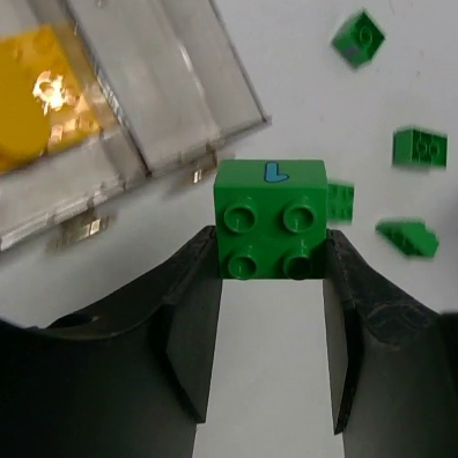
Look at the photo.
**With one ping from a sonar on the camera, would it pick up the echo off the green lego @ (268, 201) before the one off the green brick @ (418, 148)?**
yes

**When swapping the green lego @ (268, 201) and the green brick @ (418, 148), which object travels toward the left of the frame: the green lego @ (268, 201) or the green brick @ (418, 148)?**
the green brick

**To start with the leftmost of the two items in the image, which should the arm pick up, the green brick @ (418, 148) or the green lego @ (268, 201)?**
the green lego

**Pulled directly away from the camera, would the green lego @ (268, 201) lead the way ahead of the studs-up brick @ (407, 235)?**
no

